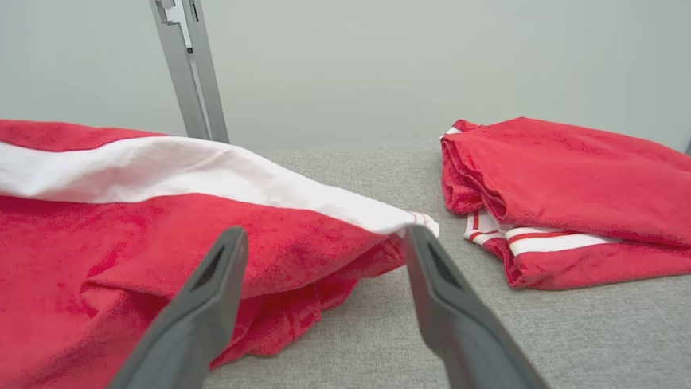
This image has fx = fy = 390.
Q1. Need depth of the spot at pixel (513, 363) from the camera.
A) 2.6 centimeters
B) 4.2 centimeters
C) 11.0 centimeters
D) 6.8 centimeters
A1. D)

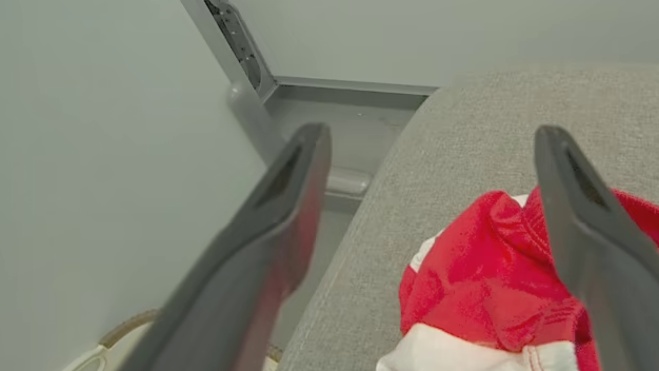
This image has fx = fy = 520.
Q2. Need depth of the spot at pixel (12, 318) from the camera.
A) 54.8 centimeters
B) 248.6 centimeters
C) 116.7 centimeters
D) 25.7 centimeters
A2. A)

